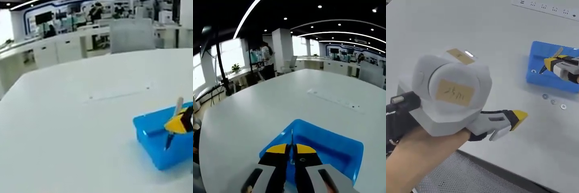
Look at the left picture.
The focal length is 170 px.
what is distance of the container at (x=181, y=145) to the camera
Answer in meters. 0.263 meters
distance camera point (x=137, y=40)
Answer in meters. 1.616 meters
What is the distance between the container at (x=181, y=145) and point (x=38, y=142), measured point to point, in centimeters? 35.1 centimeters
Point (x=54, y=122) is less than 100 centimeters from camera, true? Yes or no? yes
